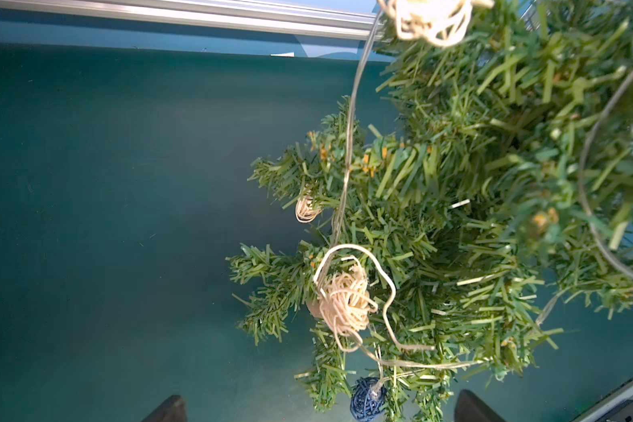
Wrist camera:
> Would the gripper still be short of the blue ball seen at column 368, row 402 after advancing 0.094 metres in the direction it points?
No
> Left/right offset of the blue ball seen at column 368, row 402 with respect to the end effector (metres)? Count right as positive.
+0.038
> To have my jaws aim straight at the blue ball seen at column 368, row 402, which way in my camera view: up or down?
down
